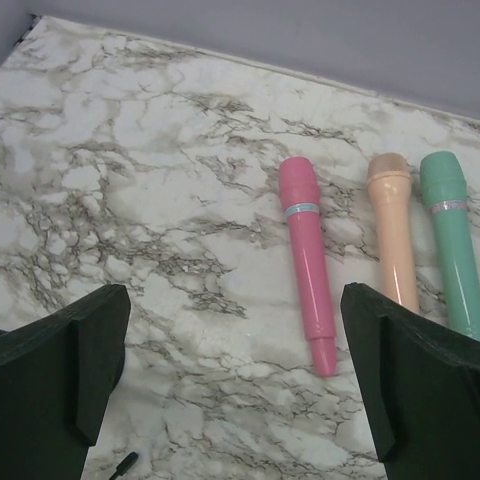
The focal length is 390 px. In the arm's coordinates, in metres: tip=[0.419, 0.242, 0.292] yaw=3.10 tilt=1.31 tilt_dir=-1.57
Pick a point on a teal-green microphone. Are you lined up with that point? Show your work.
Teal-green microphone: pixel (444, 187)
Spot straight below the gripper: (281, 376)
Gap right in the image ≈ 0.179 m
Gap up in the image ≈ 0.177 m
Image right, in the arm's axes = (cos(yaw), sin(yaw)) = (cos(3.10), sin(3.10)) = (-0.999, 0.042)
Image up, in the arm's axes = (-sin(yaw), cos(yaw)) = (-0.042, -0.999)
Move = gap right * image right + gap up * image up = 0.179 * (-0.999, 0.042) + 0.177 * (-0.042, -0.999) = (-0.186, -0.169) m
New position = tip + move = (0.419, 0.242) + (-0.186, -0.169) = (0.233, 0.073) m
Length of the move = sqrt((-0.186)^2 + (-0.169)^2) = 0.251 m
Lined up (within 0.02 m)? 0.251 >= 0.02, so no
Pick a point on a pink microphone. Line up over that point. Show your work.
Pink microphone: pixel (298, 179)
Spot straight below the gripper: (281, 376)
Gap right in the image ≈ 0.030 m
Gap up in the image ≈ 0.198 m
Image right, in the arm's axes = (cos(yaw), sin(yaw)) = (cos(3.10), sin(3.10)) = (-0.999, 0.042)
Image up, in the arm's axes = (-sin(yaw), cos(yaw)) = (-0.042, -0.999)
Move = gap right * image right + gap up * image up = 0.030 * (-0.999, 0.042) + 0.198 * (-0.042, -0.999) = (-0.038, -0.197) m
New position = tip + move = (0.419, 0.242) + (-0.038, -0.197) = (0.381, 0.045) m
Length of the move = sqrt((-0.038)^2 + (-0.197)^2) = 0.201 m
Lined up already (within 0.02 m)? 0.201 >= 0.02, so no
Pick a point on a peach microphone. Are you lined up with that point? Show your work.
Peach microphone: pixel (389, 175)
Spot straight below the gripper: (281, 376)
Gap right in the image ≈ 0.124 m
Gap up in the image ≈ 0.191 m
Image right, in the arm's axes = (cos(yaw), sin(yaw)) = (cos(3.10), sin(3.10)) = (-0.999, 0.042)
Image up, in the arm's axes = (-sin(yaw), cos(yaw)) = (-0.042, -0.999)
Move = gap right * image right + gap up * image up = 0.124 * (-0.999, 0.042) + 0.191 * (-0.042, -0.999) = (-0.132, -0.186) m
New position = tip + move = (0.419, 0.242) + (-0.132, -0.186) = (0.287, 0.056) m
Length of the move = sqrt((-0.132)^2 + (-0.186)^2) = 0.228 m
Lined up (within 0.02 m)? 0.228 >= 0.02, so no
